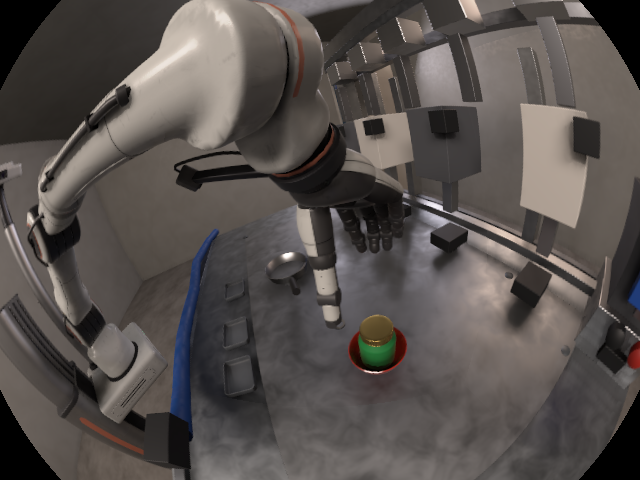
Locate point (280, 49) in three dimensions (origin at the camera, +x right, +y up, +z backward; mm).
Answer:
(-17, 81, -64)

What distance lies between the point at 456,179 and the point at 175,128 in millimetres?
529

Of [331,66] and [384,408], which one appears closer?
[384,408]

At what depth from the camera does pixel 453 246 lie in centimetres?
53.7

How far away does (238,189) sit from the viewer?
125.46 inches

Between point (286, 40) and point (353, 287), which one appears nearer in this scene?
point (286, 40)

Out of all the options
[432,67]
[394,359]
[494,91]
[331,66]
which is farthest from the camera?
[432,67]

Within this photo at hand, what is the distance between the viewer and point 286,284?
657 mm

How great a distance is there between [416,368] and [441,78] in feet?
10.351

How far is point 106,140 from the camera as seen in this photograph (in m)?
0.075

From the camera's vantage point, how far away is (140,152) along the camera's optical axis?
3.92 inches

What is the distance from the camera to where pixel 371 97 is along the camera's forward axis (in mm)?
843

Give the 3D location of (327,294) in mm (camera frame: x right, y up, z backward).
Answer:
(9, -62, -238)

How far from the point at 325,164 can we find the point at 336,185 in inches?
1.03

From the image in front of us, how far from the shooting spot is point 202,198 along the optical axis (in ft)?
9.926

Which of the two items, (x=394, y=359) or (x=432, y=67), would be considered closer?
(x=394, y=359)

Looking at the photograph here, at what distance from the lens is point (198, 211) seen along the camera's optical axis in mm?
3075

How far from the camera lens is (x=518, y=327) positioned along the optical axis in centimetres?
28.6

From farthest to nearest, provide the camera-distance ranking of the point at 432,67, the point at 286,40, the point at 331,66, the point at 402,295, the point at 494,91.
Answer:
the point at 432,67
the point at 494,91
the point at 331,66
the point at 402,295
the point at 286,40

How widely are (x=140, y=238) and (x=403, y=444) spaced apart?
4.218 m

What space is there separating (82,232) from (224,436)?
3.650 m

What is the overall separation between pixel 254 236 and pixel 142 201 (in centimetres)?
310.0

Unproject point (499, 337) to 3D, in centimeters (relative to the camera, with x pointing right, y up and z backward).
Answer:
(36.9, -20.0, -29.4)
